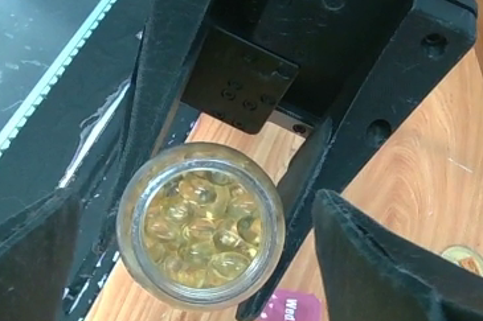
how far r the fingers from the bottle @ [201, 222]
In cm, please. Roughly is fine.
1 centimeter

